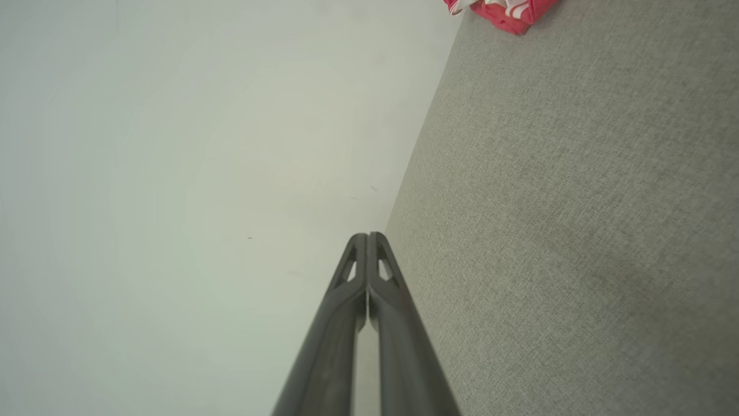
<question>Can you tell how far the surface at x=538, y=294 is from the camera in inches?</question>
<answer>around 7 inches</answer>
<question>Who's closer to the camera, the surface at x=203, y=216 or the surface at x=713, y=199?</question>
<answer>the surface at x=713, y=199</answer>
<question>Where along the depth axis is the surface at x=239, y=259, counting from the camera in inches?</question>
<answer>around 27 inches</answer>
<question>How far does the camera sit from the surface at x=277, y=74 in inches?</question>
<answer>around 23 inches</answer>
